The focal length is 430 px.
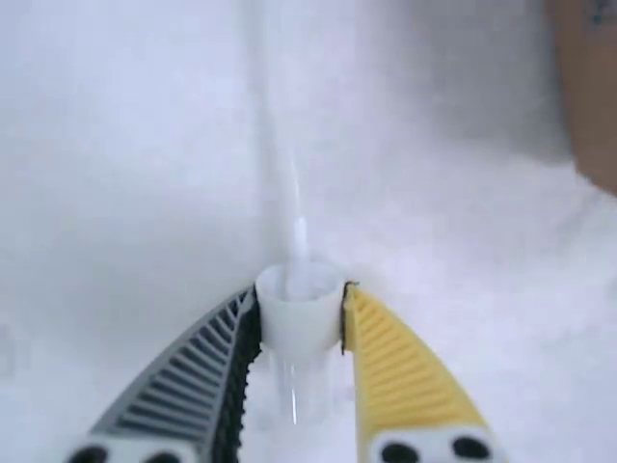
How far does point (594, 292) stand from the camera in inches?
5.09

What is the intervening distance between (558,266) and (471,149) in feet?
0.14

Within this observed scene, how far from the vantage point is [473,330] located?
135 millimetres

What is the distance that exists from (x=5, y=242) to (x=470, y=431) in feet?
0.44

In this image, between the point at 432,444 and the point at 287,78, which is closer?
the point at 432,444

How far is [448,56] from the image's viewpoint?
0.11 metres

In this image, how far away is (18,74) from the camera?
11.2 cm

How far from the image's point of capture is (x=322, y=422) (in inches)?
6.10

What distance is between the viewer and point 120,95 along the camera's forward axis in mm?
114

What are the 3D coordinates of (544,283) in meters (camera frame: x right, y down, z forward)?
(0.068, 0.015, 0.128)

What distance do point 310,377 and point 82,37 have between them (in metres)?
0.11

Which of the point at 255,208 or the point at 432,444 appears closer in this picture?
the point at 432,444

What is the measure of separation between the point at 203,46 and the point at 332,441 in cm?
13.5

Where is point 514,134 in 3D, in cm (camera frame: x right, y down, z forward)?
(5.3, -2.6, 11.5)

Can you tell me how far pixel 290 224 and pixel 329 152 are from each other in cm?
2.3

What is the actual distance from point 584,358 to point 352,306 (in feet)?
0.26

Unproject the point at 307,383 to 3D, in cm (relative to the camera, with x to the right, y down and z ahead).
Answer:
(-0.1, 4.4, 12.9)

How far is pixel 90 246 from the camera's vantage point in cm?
13.0

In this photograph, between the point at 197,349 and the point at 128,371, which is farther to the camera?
the point at 128,371

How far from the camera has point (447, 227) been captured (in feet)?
0.40

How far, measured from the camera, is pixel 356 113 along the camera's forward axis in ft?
0.37
